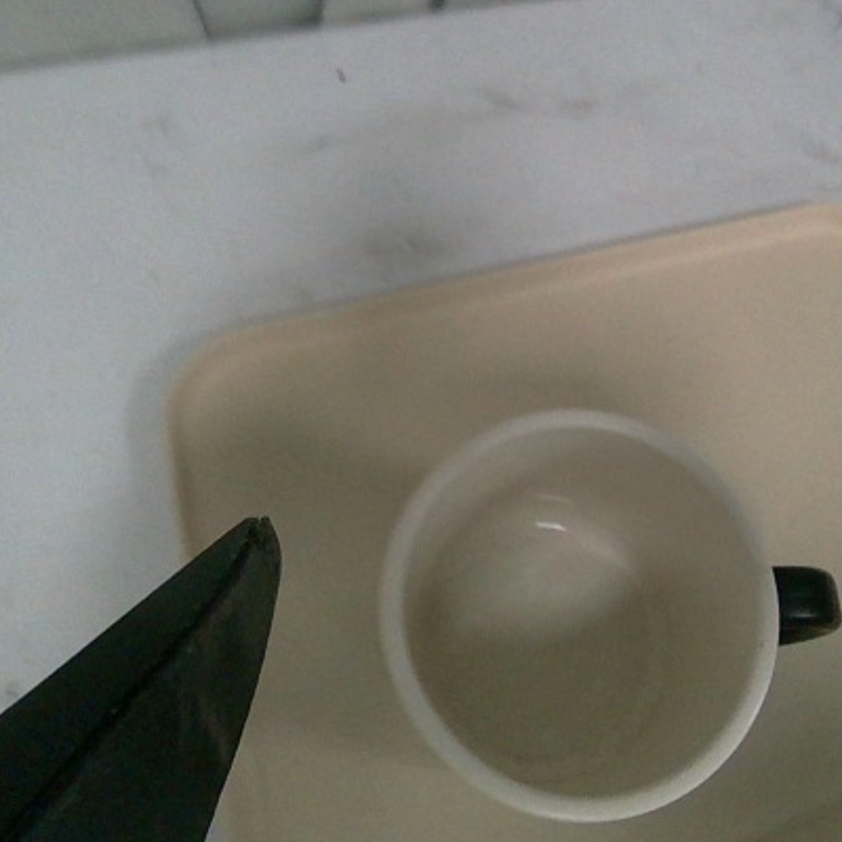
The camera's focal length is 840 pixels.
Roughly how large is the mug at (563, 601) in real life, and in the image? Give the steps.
Actual span ~ 9.1 cm
Endpoints: (428, 479), (729, 752)
Apparent span = sqrt((729 - 428)**2 + (752 - 479)**2) = 406 px
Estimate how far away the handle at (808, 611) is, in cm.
21.0
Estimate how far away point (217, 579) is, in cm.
8.5
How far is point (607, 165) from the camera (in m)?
0.364
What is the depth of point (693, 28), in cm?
41.1
